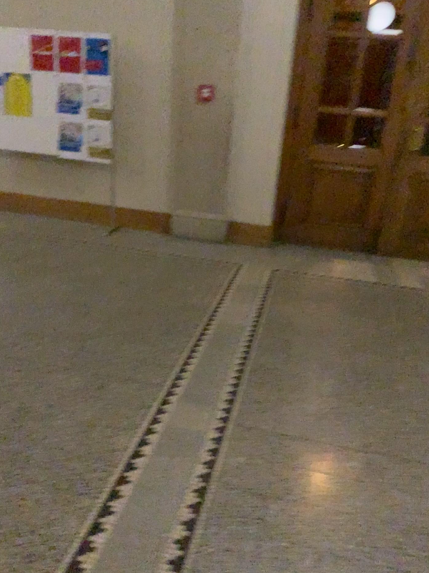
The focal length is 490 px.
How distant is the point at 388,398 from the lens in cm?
266

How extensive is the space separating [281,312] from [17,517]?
7.66ft

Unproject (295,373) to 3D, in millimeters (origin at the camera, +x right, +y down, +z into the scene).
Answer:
(467, 500, 2830)

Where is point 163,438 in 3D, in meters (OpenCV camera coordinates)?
(-0.23, 0.68, 2.19)

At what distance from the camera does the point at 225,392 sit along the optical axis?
2596mm

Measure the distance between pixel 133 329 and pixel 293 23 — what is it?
3.33m

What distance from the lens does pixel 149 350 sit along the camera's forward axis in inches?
116

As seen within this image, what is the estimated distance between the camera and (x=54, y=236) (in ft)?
16.1

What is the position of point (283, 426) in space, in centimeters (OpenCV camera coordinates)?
(33, 67, 234)

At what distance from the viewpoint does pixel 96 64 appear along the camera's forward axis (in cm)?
485

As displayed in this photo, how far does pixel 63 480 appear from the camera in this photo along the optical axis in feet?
6.23

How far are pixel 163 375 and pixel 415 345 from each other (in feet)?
5.77

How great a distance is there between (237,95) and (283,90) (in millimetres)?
460

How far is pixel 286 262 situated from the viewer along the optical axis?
487 centimetres

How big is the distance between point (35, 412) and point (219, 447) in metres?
0.86

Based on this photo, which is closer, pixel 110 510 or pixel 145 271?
pixel 110 510

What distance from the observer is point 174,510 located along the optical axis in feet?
5.95

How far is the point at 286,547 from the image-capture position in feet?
5.59

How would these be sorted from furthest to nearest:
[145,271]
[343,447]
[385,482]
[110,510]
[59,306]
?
[145,271] → [59,306] → [343,447] → [385,482] → [110,510]

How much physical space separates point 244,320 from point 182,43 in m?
2.93

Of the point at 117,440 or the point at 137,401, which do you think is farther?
the point at 137,401

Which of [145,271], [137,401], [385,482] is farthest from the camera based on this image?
[145,271]
